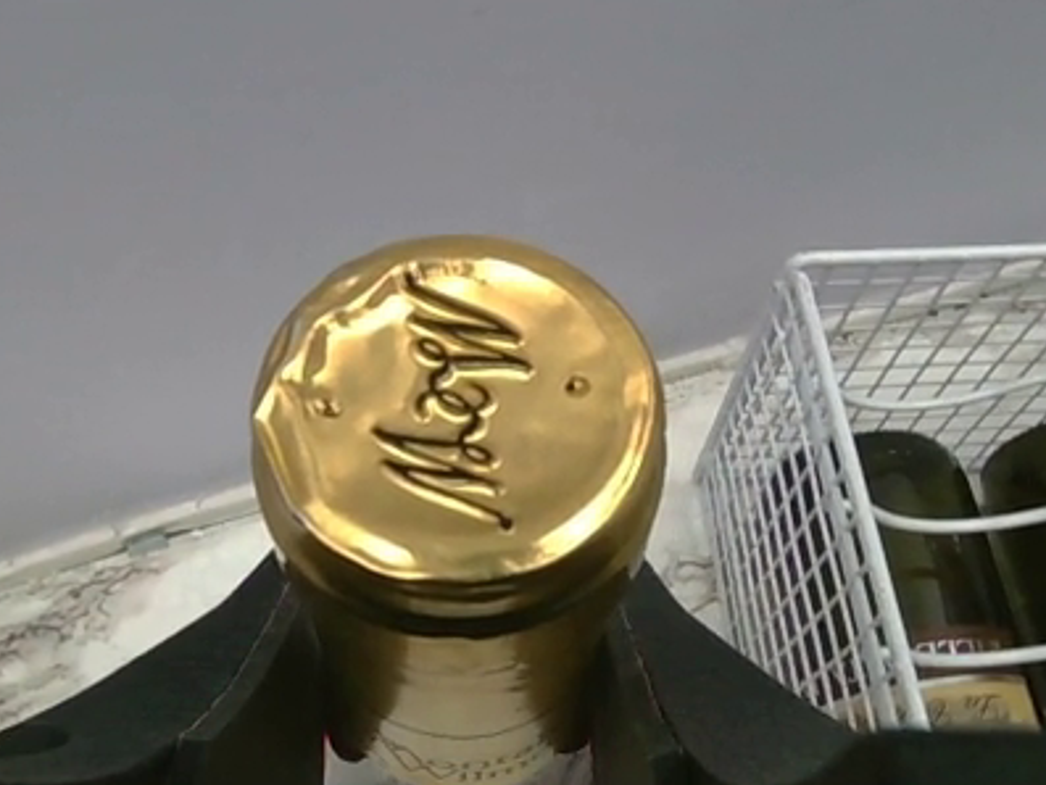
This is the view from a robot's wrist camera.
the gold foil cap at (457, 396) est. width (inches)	1.4
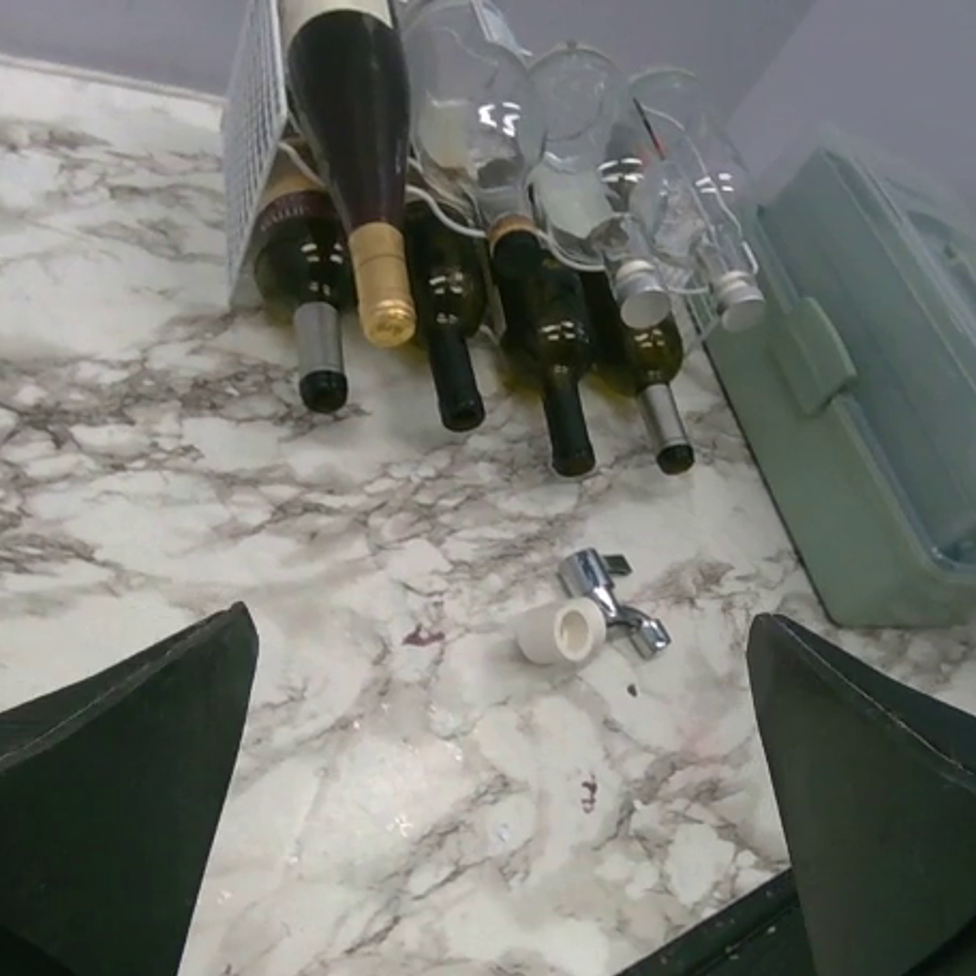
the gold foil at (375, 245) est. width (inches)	1.1
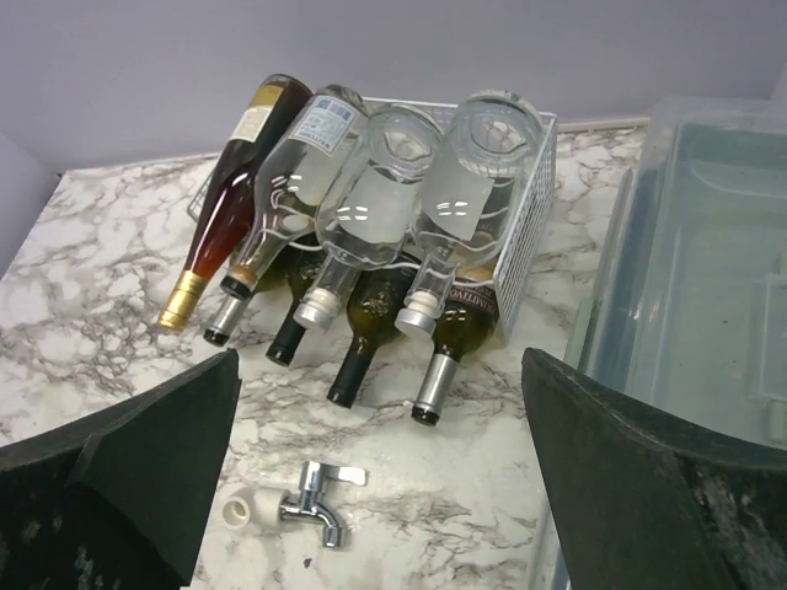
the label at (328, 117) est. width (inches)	1.9
